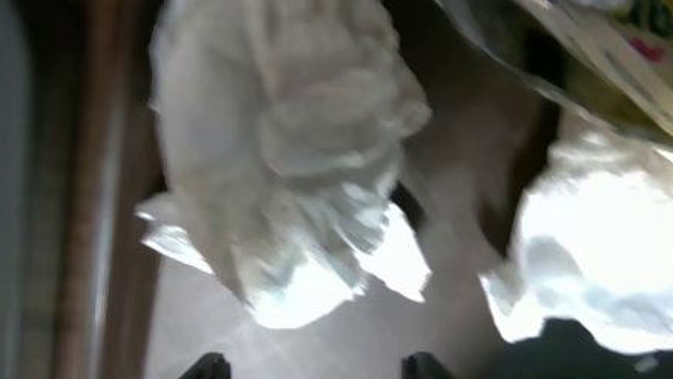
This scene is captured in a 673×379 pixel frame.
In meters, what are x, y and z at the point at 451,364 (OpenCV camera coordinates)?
(0.036, 0.055, 0.157)

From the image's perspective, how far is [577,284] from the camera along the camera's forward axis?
0.121 metres

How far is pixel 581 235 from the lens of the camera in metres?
0.119

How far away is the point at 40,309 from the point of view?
0.138m

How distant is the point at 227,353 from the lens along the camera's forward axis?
14.9 cm

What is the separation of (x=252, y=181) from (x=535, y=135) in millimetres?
82

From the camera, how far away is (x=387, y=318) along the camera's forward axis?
0.149 metres

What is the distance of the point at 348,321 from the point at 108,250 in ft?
0.233

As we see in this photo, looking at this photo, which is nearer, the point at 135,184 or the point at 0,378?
the point at 135,184

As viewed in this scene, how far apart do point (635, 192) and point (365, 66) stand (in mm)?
68

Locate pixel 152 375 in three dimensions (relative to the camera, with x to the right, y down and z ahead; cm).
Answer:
(-5.7, 5.8, 15.0)

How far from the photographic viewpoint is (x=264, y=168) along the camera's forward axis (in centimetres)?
8.6

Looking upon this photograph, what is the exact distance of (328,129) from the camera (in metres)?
0.087

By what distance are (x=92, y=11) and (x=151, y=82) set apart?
0.067 ft

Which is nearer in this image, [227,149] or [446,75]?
[227,149]

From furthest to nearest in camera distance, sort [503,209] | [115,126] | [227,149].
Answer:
[503,209], [115,126], [227,149]

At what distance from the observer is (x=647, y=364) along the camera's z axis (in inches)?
6.47

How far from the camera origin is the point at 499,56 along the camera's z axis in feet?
0.286

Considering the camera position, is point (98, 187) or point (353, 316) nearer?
point (98, 187)

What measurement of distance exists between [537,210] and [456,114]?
31mm

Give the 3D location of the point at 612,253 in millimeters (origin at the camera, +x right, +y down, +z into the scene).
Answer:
(64, 15, 117)

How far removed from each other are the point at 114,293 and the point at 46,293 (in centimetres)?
2.2

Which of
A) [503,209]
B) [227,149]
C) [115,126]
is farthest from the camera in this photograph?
[503,209]
